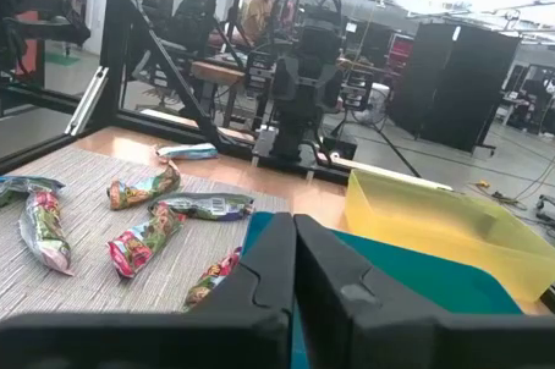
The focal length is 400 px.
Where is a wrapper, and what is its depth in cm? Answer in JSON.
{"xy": [138, 244], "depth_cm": 39.2}
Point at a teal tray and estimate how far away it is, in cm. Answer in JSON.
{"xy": [467, 292], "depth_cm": 40.9}
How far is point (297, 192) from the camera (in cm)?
67.0
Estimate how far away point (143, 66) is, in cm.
82.0
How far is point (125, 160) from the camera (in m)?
0.623
